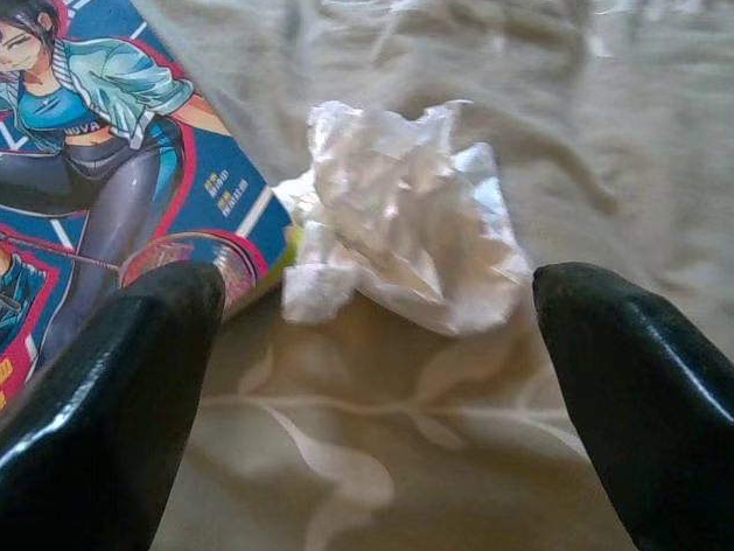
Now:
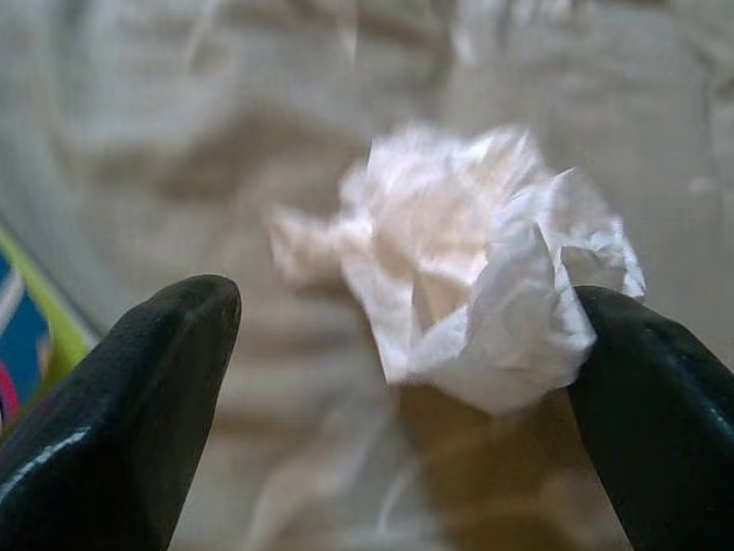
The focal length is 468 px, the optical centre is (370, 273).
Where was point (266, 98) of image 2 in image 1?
[432, 84]
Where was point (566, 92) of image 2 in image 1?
[695, 78]
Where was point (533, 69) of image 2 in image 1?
[662, 59]
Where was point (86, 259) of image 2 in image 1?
hidden
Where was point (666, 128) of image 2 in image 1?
out of view
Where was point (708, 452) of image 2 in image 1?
on the gripper
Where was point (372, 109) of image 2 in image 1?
[515, 92]
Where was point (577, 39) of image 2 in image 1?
[708, 32]
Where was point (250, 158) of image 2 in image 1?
hidden
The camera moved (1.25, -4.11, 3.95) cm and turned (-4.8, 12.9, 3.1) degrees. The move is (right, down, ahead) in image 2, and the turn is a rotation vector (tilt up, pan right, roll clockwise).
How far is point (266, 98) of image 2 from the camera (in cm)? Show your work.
Match in image 1: (432, 84)
Lens distortion: small
Corrected for the turn = (432, 84) rotated by (4.8, -12.9, -3.1) degrees = (315, 37)
Disparity in y = 37 - 98 = -61 px
Pixels from centre = 37 - 273 = -236 px
Depth = (focal length * move down - pixels from centre * move ahead) / disparity = (468 * (-4.11) - (-236) * 3.95) / (-61) = (-1923.48 - (-932.2)) / (-61) = -991.28 / (-61) = 16.3 cm
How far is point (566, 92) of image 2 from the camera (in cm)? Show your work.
Match in image 1: (695, 78)
Lens distortion: small
Corrected for the turn = (695, 78) rotated by (4.8, -12.9, -3.1) degrees = (556, 43)
Disparity in y = 43 - 92 = -49 px
Pixels from centre = 43 - 273 = -230 px
Depth = (focal length * move down - pixels from centre * move ahead) / disparity = (468 * (-4.11) - (-230) * 3.95) / (-49) = (-1923.48 - (-908.5)) / (-49) = -1014.98 / (-49) = 20.7 cm
